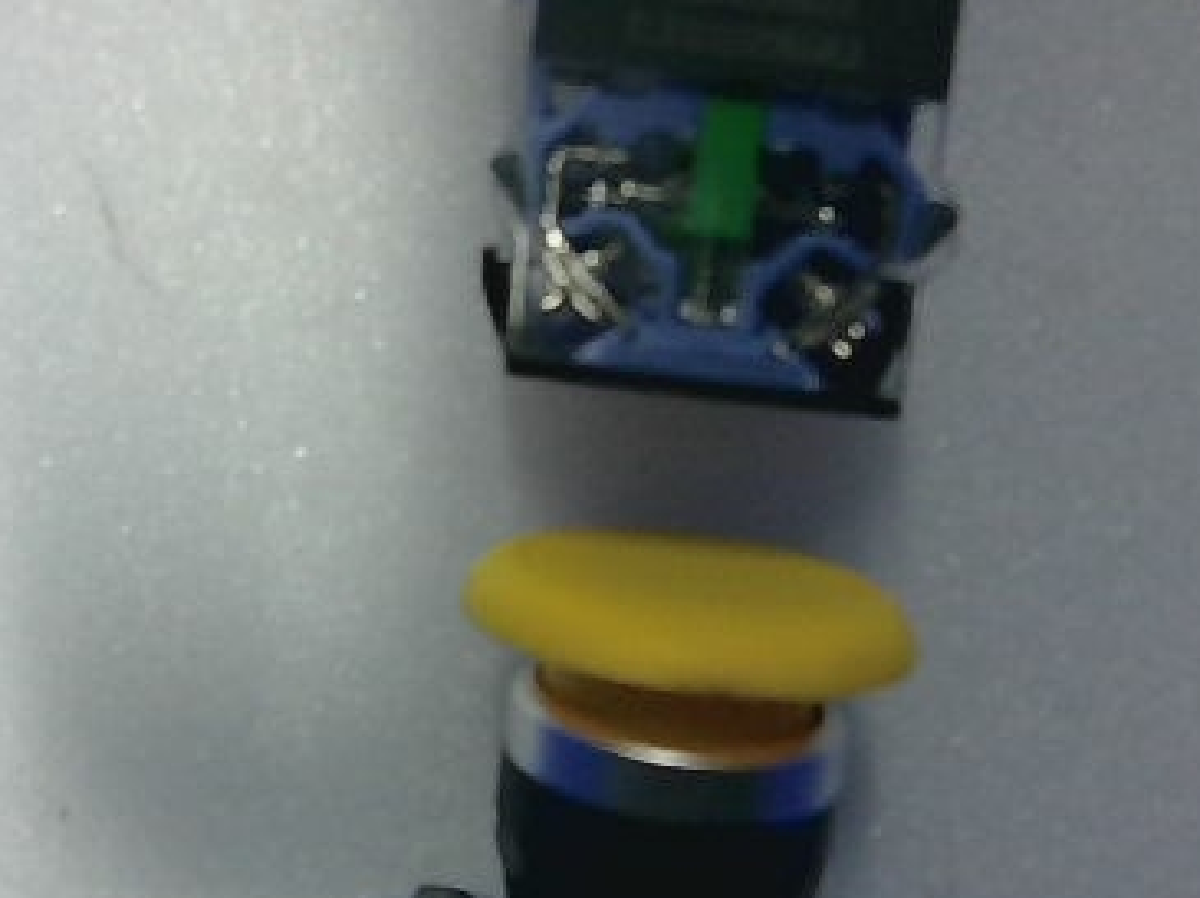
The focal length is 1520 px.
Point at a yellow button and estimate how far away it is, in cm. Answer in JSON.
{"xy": [678, 613], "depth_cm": 12.8}
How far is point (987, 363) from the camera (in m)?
0.15
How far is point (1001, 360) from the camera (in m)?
0.15
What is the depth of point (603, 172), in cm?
12.0
